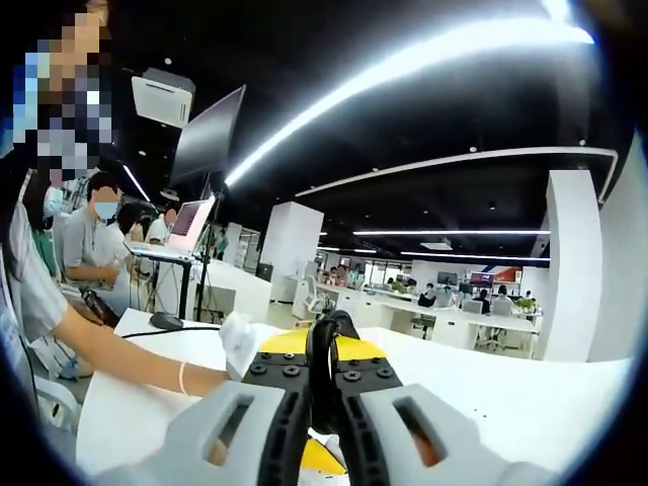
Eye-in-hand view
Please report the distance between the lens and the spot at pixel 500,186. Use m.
2.34
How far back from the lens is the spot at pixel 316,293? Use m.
3.43
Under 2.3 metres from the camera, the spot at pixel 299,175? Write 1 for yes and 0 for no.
0
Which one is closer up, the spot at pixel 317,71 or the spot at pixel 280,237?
spot at pixel 317,71
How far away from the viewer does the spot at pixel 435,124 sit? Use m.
1.98
